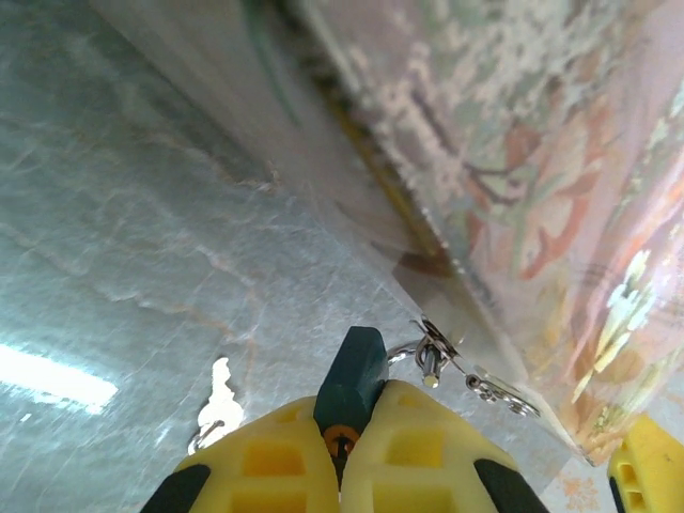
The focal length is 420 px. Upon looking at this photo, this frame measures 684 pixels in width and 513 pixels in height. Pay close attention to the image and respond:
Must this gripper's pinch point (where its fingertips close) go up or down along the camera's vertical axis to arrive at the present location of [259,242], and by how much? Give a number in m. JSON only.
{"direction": "up", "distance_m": 0.039}

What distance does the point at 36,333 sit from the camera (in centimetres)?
10.3

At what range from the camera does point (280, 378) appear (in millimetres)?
164

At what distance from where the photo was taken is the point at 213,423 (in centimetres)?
15.4

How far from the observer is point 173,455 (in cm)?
15.0

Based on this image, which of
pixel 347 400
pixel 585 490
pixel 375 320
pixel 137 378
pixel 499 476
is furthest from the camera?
pixel 585 490

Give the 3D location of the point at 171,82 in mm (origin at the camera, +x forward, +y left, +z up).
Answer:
(95, 38, 40)

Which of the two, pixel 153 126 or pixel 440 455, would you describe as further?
pixel 153 126

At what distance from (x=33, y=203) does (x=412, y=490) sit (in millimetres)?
94

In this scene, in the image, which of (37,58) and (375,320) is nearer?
(37,58)

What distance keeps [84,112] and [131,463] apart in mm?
114

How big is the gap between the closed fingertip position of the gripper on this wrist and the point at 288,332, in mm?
65

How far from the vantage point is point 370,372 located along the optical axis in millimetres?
85

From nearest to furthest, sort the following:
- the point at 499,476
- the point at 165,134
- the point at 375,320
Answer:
the point at 499,476 < the point at 165,134 < the point at 375,320

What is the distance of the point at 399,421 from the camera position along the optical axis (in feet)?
0.251

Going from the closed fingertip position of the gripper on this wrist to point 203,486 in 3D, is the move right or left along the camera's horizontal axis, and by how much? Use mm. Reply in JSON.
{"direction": "left", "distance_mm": 20}

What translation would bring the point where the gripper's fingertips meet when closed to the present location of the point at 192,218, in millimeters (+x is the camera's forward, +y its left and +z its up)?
(20, 40, 45)

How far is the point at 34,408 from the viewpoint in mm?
112

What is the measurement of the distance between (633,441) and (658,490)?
0.023m

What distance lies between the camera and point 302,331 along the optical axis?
15.9 centimetres

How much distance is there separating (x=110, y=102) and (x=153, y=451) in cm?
11.4

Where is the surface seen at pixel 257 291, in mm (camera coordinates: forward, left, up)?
(138, 26, -11)

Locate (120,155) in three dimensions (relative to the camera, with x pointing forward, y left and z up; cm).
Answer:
(9.6, 5.0, 2.4)

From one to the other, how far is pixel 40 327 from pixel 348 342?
0.077 metres

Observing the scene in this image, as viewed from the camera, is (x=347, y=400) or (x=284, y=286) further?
(x=284, y=286)

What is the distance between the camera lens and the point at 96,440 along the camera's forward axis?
0.420ft

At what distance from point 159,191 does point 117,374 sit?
5.7 centimetres
